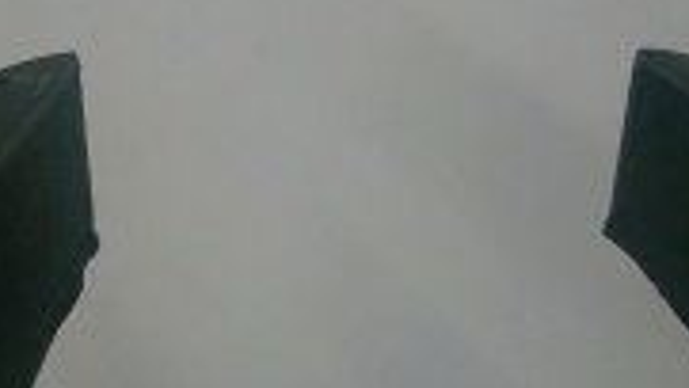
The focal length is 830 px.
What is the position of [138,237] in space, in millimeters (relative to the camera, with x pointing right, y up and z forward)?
(-55, -12, 222)

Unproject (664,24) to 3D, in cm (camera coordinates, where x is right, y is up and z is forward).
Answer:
(8.2, 4.4, 21.6)

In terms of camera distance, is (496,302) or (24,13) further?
(24,13)

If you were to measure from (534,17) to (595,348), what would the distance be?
3.54 inches

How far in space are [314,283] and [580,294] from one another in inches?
2.45

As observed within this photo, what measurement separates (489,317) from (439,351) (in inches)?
0.54

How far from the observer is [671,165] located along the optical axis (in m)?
0.097

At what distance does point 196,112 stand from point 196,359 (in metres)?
0.071

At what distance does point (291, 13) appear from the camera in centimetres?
24.3

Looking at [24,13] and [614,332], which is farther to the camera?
[24,13]

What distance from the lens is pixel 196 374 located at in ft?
0.667

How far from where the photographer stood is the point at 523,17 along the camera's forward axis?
226 millimetres

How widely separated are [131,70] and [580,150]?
131mm

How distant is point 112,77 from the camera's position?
24.6 cm

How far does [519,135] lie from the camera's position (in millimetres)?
212

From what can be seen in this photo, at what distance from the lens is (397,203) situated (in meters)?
0.211

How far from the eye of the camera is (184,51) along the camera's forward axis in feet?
0.803

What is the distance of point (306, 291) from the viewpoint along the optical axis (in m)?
0.206

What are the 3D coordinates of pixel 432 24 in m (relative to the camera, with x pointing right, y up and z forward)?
(0.024, 0.048, 0.231)
